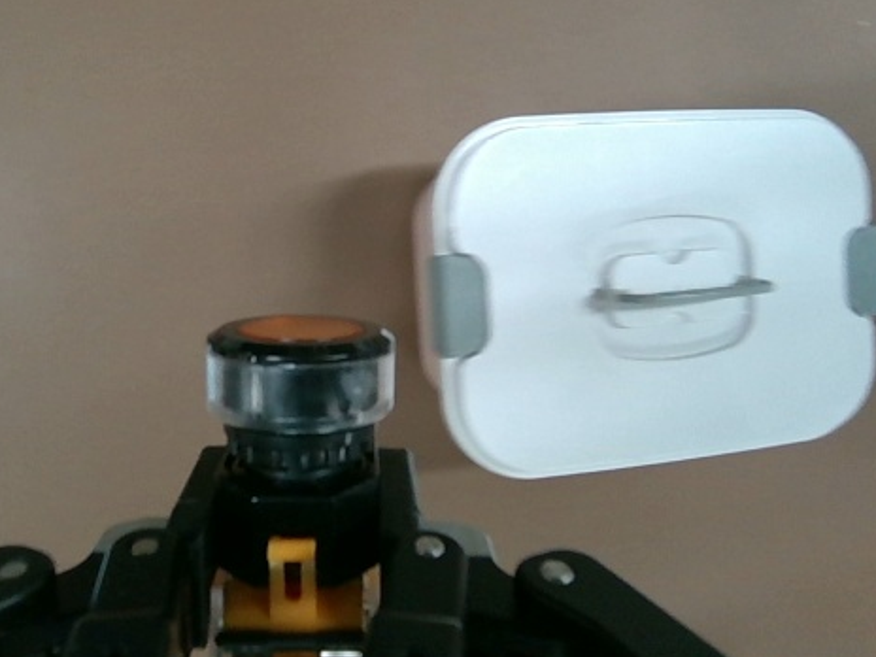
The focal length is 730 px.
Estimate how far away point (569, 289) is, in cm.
47.6
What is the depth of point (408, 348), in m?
0.614
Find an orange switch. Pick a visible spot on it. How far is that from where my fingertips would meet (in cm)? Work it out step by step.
Where the fingertips would meet: pixel (303, 515), depth ≈ 16.4 cm
Orange switch: pixel (299, 401), depth ≈ 12.5 cm
Forward = object depth − fingertip depth = 12.5 − 16.4 = -3.9 cm
Right of the fingertips ≈ 0.2 cm
Down from the fingertips ≈ -3.4 cm
Total distance = √(forward² + right² + down²) = √((-3.9)² + 0.2² + (-3.4)²) = 5.2 cm
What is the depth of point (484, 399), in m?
0.465
